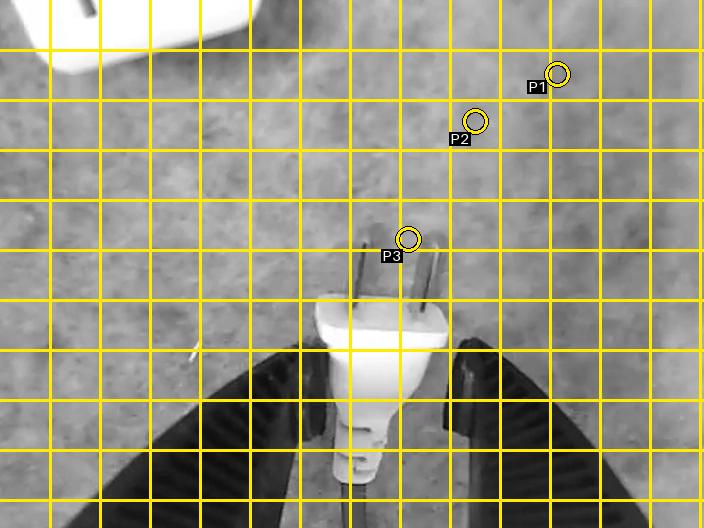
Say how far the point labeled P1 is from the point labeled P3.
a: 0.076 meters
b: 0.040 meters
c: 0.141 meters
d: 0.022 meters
b
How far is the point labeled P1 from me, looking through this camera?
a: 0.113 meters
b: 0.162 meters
a
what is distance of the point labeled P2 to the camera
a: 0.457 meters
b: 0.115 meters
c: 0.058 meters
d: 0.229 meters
b
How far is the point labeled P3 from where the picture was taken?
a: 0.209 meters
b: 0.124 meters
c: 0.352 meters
b
